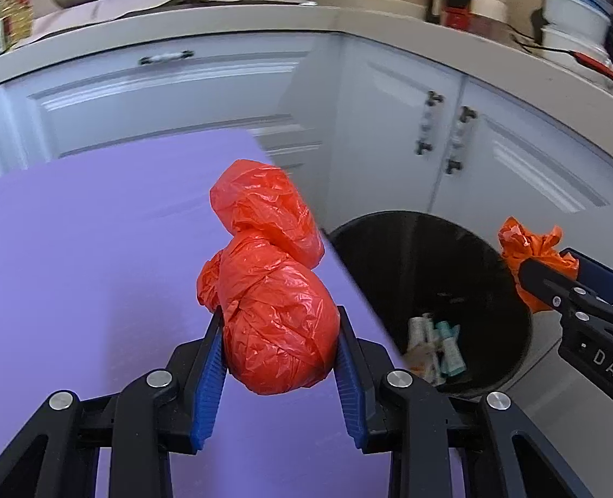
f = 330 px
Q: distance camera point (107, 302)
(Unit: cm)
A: about 21.5 centimetres
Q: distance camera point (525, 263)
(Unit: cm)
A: about 15.3 centimetres
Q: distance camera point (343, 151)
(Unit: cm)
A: about 86.1 centimetres
